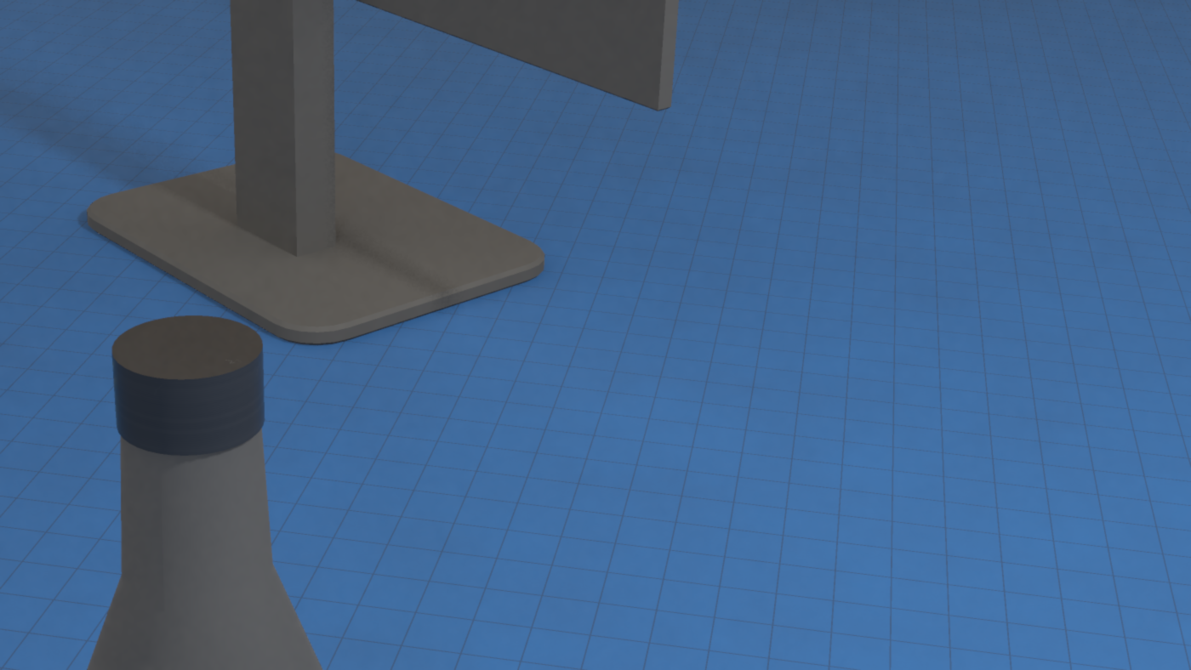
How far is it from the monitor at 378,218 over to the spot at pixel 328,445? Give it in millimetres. 245mm
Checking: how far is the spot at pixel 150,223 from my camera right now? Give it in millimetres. 1014mm
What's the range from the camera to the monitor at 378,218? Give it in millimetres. 1038mm
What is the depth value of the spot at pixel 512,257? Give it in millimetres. 997mm
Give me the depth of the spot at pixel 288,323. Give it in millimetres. 909mm
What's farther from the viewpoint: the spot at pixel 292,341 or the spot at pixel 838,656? the spot at pixel 292,341
